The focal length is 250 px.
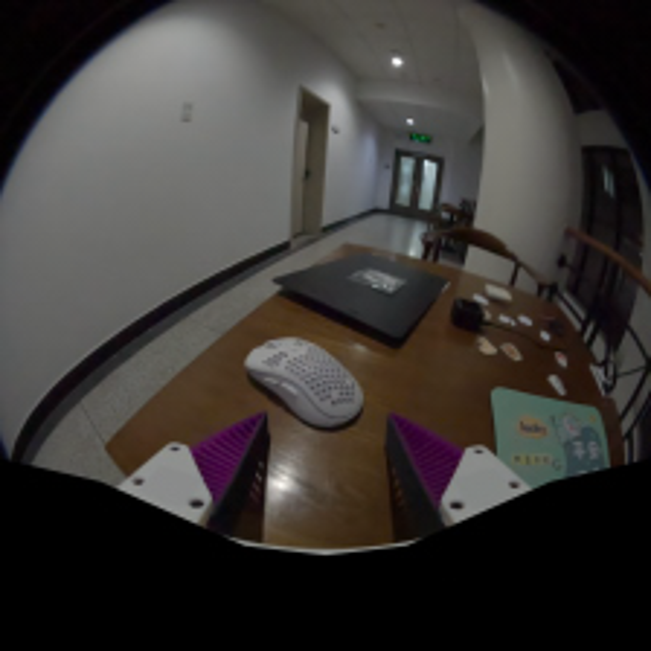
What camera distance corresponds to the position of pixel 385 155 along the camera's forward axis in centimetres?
559.2

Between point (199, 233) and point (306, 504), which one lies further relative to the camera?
point (199, 233)

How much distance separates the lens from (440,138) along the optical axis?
4779 millimetres

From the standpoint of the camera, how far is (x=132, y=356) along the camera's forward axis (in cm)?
125.1

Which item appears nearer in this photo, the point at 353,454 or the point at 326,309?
the point at 353,454

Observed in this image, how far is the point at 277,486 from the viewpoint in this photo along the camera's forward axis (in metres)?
0.15

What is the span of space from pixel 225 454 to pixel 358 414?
5.74 inches

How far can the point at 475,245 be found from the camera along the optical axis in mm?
1117

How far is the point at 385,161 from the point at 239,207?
18.053ft

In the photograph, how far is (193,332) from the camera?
1.52 m

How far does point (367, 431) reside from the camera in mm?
204

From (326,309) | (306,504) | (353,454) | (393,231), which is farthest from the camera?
(393,231)

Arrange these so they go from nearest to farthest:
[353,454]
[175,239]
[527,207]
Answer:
1. [353,454]
2. [527,207]
3. [175,239]

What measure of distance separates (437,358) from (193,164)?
1.90 m

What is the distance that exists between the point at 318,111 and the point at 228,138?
1.98 m

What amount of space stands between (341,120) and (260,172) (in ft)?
7.29

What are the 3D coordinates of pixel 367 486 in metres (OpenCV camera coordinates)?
(0.031, 0.121, 0.159)

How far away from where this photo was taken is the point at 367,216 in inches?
234.43

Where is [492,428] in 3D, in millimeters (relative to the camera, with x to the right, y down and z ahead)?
(169, 106, 200)

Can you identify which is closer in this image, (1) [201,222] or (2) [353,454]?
(2) [353,454]

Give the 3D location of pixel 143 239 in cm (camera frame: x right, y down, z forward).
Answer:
(-115.7, -53.8, 123.5)

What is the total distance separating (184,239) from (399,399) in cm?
186.9

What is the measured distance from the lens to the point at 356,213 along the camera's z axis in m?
5.14
